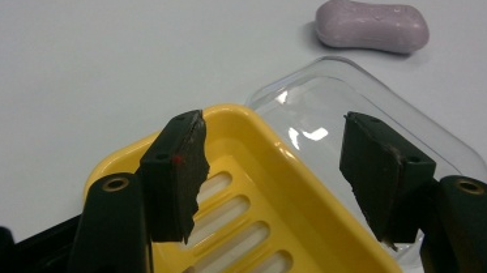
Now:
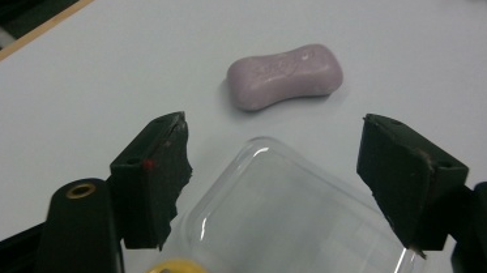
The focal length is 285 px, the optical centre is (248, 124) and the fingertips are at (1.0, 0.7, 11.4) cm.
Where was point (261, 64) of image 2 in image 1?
[354, 6]
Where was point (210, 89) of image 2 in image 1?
[296, 26]
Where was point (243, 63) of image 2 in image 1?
[336, 1]
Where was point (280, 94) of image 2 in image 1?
[364, 35]
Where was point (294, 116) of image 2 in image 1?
[370, 63]
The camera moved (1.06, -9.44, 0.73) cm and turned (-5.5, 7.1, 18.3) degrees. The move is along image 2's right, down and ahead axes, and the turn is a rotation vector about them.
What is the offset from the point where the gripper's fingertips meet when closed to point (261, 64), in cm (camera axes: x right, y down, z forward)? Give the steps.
Same point in image 1: (354, 6)
Lens distortion: small
With the camera's turn undone = (354, 6) rotated by (5.5, -7.1, -18.3) degrees = (273, -46)
Parallax in y = -46 - 64 = -110 px
Pixels from centre = -46 - 124 = -170 px
Depth = (focal length * move down - pixels from centre * move ahead) / parallax = (285 * (-9.44) - (-170) * 0.73) / (-110) = (-2690.4 - (-124.1)) / (-110) = -2566.3 / (-110) = 23.3 cm
Right of the camera = (x - centre x) * depth / focal length = (261 - 248) * 23.3 / 285 = 1.1 cm
Down from the camera = (y - centre y) * depth / focal length = (64 - 124) * 23.3 / 285 = -4.9 cm
From the fingertips = (right, down, depth) - fingertips = (1.1, -4.9, 23.3) - (1.0, 0.7, 11.4) = (0.1, -5.6, 11.9) cm
Between the fingers? no
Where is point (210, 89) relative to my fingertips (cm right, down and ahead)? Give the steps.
Same point in image 1: (296, 26)
Lens distortion: small
With the camera's turn undone = (296, 26) rotated by (5.5, -7.1, -18.3) degrees = (223, -10)
Parallax in y = -10 - 89 = -99 px
Pixels from centre = -10 - 124 = -134 px
Depth = (focal length * move down - pixels from centre * move ahead) / parallax = (285 * (-9.44) - (-134) * 0.73) / (-99) = (-2690.4 - (-97.82)) / (-99) = -2592.58 / (-99) = 26.2 cm
Right of the camera = (x - centre x) * depth / focal length = (210 - 248) * 26.2 / 285 = -3.5 cm
Down from the camera = (y - centre y) * depth / focal length = (89 - 124) * 26.2 / 285 = -3.2 cm
From the fingertips = (right, down, depth) - fingertips = (-3.5, -3.2, 26.2) - (1.0, 0.7, 11.4) = (-4.5, -3.9, 14.8) cm
Between the fingers? no
